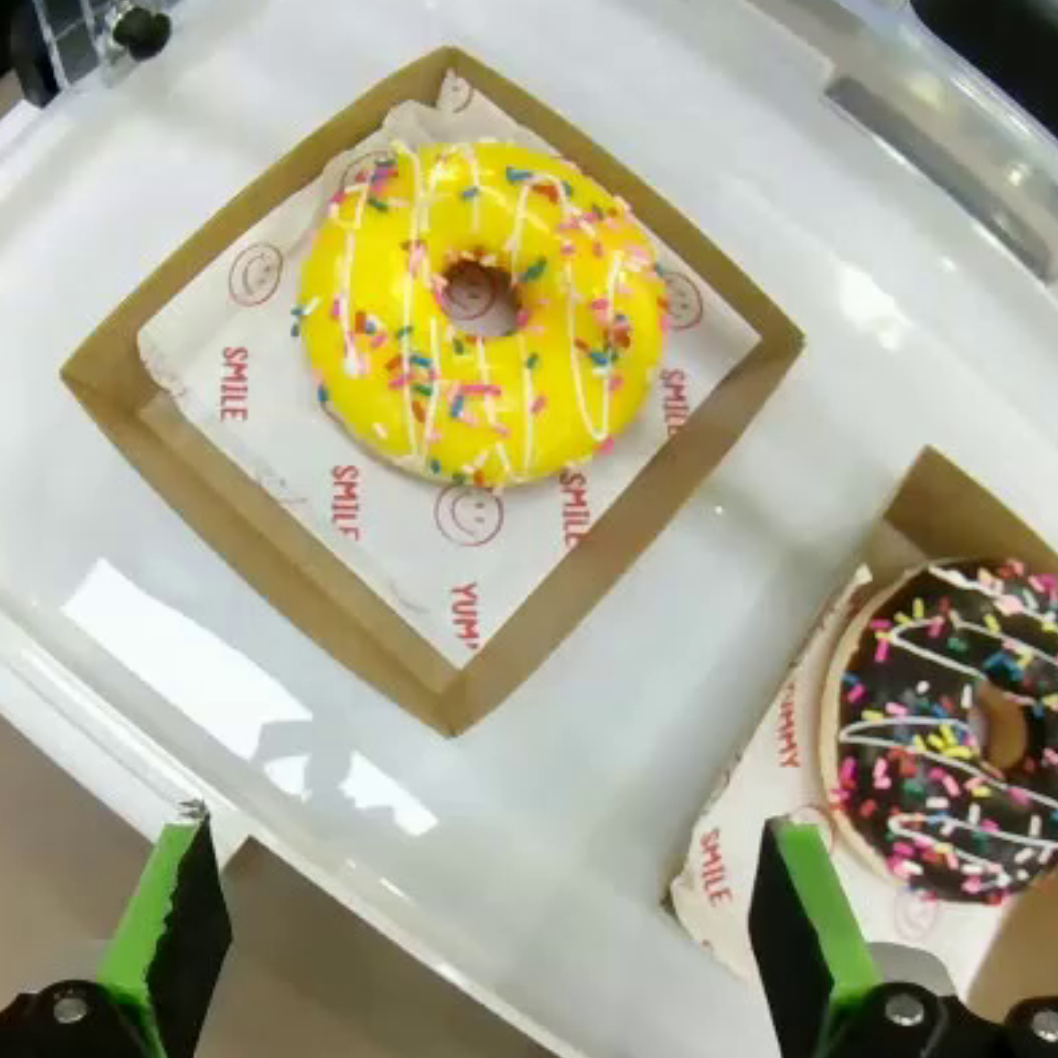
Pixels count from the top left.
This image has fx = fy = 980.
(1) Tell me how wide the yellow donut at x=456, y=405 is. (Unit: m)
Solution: 0.091
